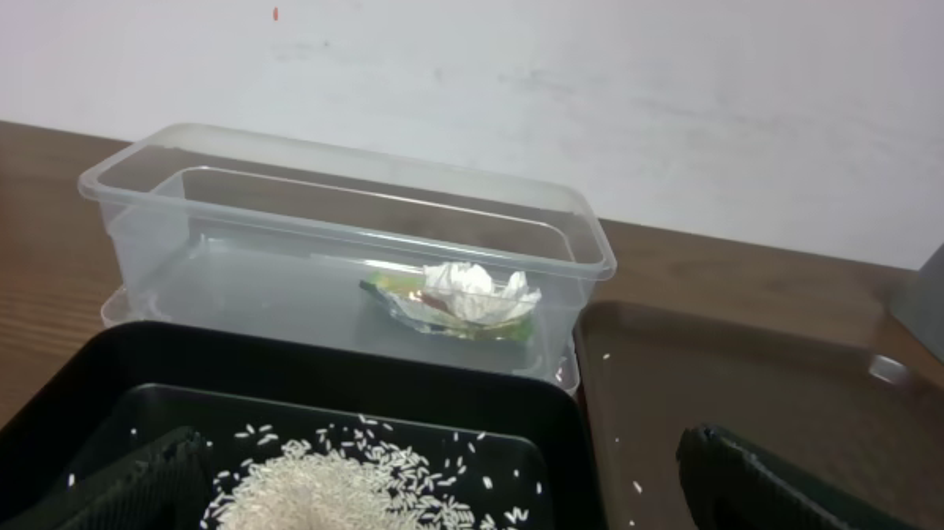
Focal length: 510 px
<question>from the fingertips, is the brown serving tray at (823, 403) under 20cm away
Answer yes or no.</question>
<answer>no</answer>
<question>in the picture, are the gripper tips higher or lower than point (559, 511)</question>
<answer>higher</answer>
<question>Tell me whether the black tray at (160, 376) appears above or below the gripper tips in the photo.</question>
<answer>above</answer>
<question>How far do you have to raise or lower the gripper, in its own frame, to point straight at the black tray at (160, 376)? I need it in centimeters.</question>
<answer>11.5cm down</answer>
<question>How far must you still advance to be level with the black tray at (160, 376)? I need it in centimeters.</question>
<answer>17.2cm</answer>
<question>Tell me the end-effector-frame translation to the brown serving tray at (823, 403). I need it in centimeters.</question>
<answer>28.9cm to the right / 18.6cm down / 23.2cm forward</answer>
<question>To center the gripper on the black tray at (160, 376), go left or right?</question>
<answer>left</answer>
